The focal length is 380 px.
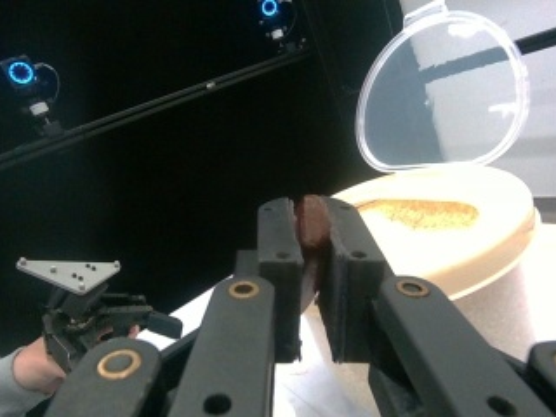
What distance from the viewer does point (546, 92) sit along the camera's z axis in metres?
1.482

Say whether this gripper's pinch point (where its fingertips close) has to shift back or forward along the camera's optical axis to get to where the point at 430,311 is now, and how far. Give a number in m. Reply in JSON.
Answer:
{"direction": "back", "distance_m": 0.048}

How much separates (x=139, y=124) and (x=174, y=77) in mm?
197

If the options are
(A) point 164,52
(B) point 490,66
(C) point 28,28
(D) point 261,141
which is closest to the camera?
(B) point 490,66

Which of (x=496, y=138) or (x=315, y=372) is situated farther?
(x=315, y=372)

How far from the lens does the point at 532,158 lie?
1.652 meters

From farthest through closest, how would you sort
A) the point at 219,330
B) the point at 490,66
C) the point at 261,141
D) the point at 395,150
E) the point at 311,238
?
the point at 261,141 → the point at 395,150 → the point at 490,66 → the point at 311,238 → the point at 219,330

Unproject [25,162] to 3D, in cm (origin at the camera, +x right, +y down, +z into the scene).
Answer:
(-68.4, -12.5, 100.1)

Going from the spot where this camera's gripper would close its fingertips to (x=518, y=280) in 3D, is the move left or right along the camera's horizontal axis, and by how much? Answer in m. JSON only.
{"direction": "right", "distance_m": 0.150}

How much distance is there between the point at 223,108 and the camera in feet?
4.308

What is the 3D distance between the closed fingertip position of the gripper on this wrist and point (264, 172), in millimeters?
1315

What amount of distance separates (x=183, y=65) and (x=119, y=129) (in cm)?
30.5

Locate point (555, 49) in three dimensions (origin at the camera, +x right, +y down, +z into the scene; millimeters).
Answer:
(1008, -579, 1384)

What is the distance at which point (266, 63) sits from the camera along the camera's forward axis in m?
1.386

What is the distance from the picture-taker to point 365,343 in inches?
3.16

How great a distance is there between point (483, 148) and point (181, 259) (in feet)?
3.641

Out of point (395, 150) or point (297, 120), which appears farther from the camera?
point (297, 120)

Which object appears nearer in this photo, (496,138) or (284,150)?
(496,138)

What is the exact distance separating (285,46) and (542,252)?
125.5 cm

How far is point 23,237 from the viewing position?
1013 mm

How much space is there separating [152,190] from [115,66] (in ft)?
1.264

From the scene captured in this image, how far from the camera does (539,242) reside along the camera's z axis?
1.560 ft

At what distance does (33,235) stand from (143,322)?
0.795 meters

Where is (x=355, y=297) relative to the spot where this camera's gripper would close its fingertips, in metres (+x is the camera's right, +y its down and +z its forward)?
(0.009, 0.012, -0.034)

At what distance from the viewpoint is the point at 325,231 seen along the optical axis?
0.093m

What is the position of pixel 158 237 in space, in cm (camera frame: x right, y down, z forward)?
(-38.7, 9.3, 122.1)

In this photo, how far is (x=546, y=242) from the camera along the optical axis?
1.545 feet
